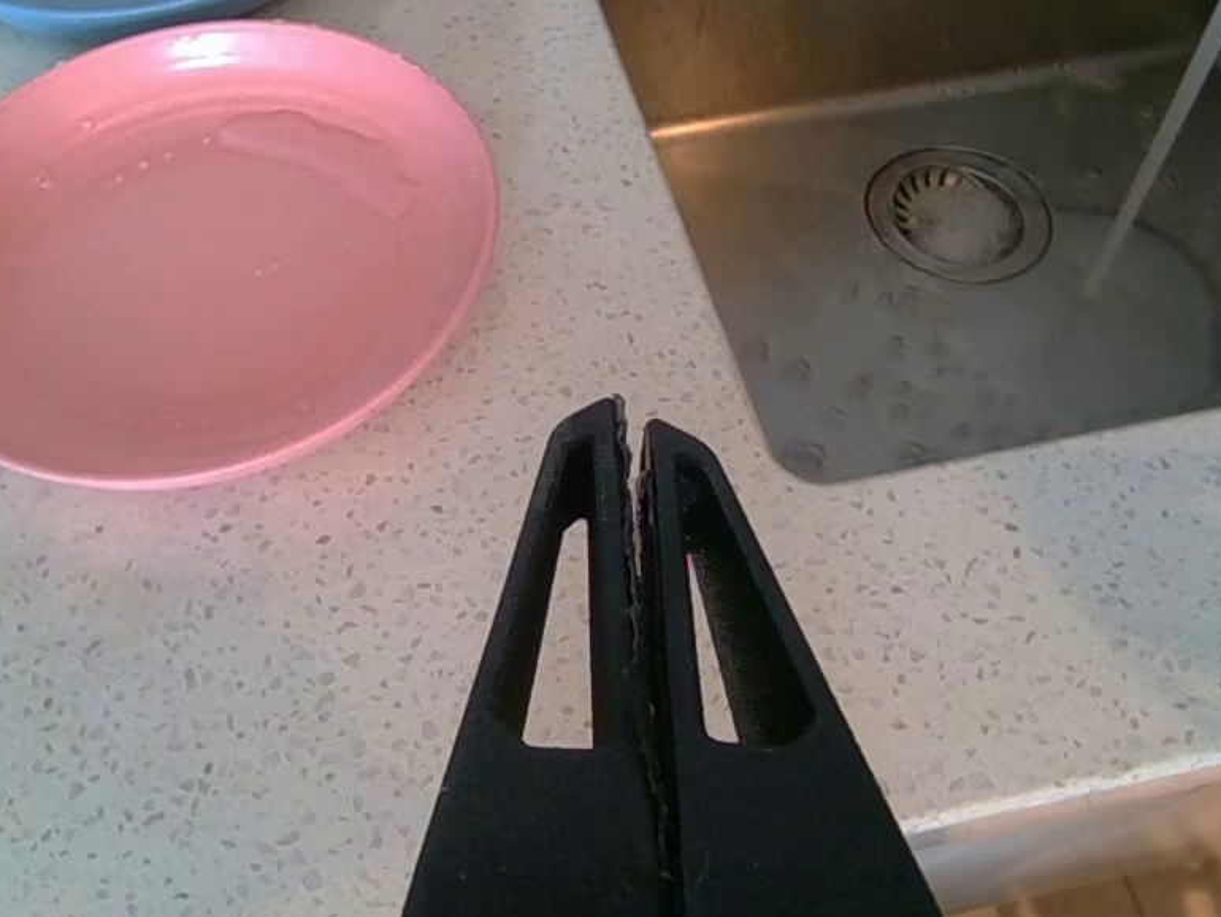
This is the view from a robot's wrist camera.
Question: What's the drain at (952,205)'s width?
A) 4.9 cm
B) 7.5 cm
C) 11.5 cm
Answer: C

Question: depth check: the pink plate vs the drain at (952,205), which is farther
A) the pink plate
B) the drain
Answer: B

